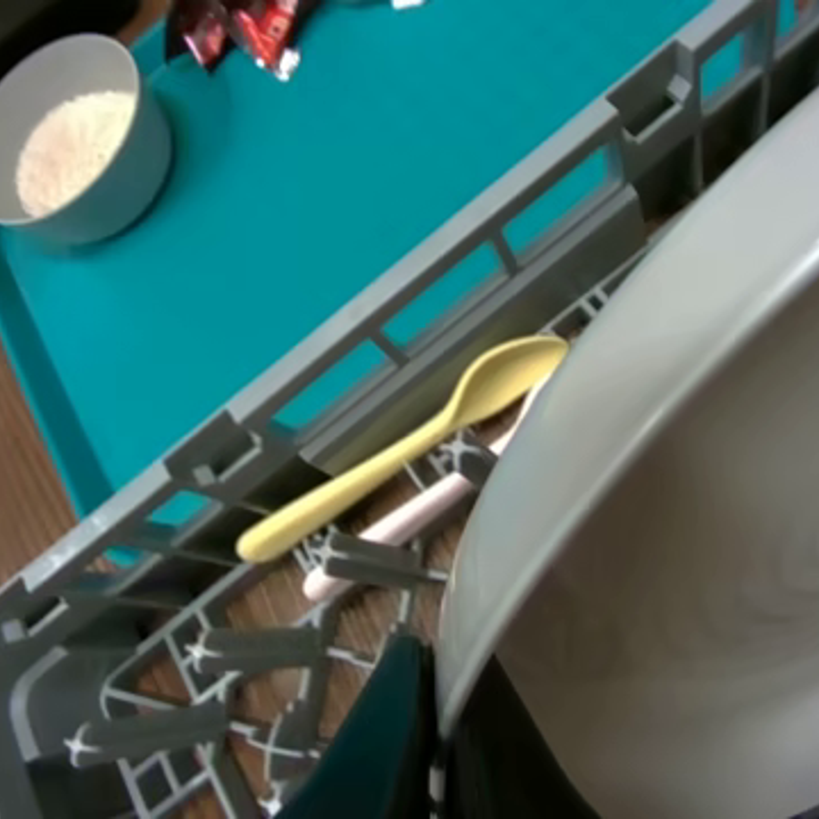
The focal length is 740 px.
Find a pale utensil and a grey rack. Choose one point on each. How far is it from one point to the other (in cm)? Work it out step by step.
Pale utensil: pixel (517, 365), depth: about 29.1 cm
Grey rack: pixel (30, 729), depth: about 28.4 cm
Gap in the image plane: about 23.6 cm
Depth gap = 29.1 - 28.4 = 0.7 cm
Distance = sqrt(gap in the image plane^2 + depth gap^2) = sqrt(23.6^2 + 0.7^2) = 23.6 cm
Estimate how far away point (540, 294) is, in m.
0.283
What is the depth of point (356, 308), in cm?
24.2
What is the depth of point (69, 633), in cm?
28.6
